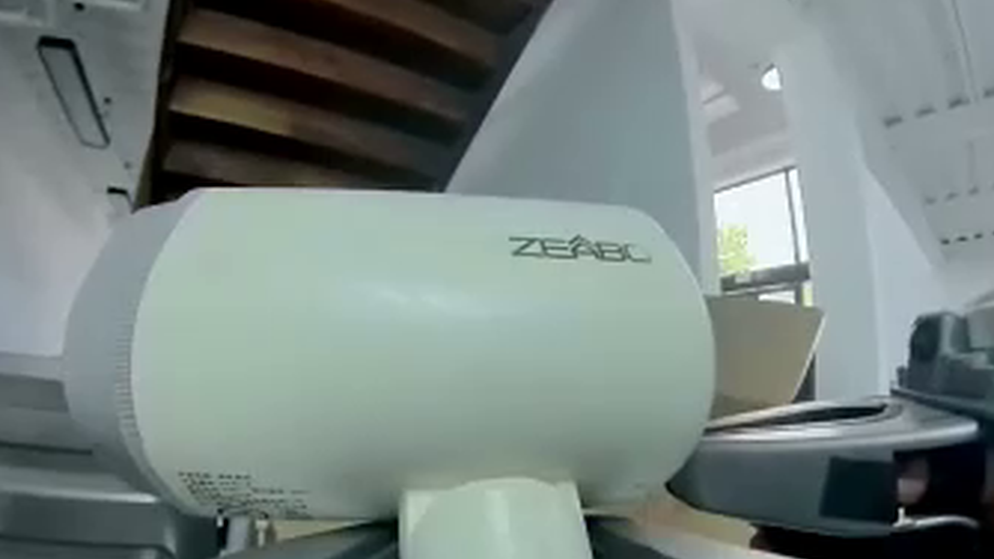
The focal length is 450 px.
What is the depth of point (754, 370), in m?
0.79
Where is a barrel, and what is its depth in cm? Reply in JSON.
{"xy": [400, 349], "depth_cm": 7.5}
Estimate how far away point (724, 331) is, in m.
0.90
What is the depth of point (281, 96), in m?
1.58
